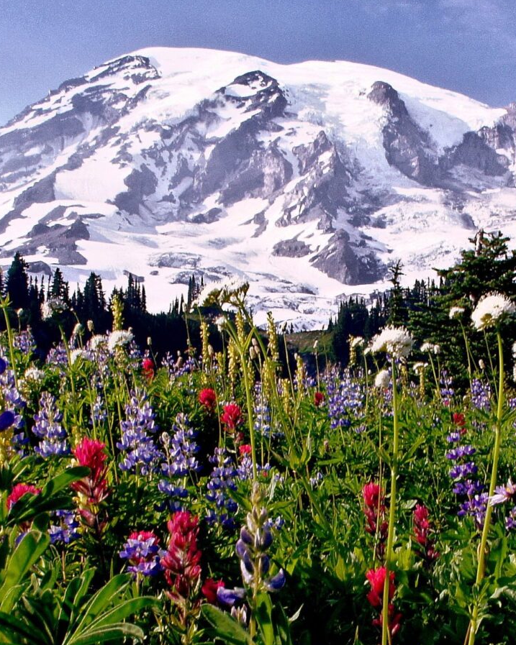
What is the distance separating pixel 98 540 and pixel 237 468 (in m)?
2.36

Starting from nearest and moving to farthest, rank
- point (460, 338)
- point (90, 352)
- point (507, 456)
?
point (507, 456) < point (90, 352) < point (460, 338)

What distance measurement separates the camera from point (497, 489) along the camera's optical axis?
2.15 m

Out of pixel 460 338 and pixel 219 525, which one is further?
pixel 460 338

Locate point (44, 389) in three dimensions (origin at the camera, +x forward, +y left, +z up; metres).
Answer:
(7.02, 2.68, -0.84)

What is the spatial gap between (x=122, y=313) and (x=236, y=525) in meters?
4.64

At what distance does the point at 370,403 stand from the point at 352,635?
5.67 metres

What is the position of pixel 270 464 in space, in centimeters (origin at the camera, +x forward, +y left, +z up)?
(568, -12, -143)

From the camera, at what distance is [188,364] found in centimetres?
1004

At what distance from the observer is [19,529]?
1698 millimetres

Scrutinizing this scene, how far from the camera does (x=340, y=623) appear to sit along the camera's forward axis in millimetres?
2230

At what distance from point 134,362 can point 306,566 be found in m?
5.65

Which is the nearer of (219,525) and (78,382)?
(219,525)

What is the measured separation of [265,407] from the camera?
5852 millimetres

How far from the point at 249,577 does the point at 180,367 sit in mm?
8252

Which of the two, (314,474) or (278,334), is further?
(278,334)

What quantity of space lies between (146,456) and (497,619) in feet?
7.35

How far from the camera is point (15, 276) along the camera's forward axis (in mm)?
31402

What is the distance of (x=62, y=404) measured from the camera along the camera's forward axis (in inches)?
231

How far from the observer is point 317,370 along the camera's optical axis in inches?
316

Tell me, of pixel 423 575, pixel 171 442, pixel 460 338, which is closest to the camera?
pixel 423 575

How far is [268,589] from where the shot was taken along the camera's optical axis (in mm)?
1434

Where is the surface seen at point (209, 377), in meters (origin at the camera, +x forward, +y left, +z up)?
(8.29, 0.71, -0.81)
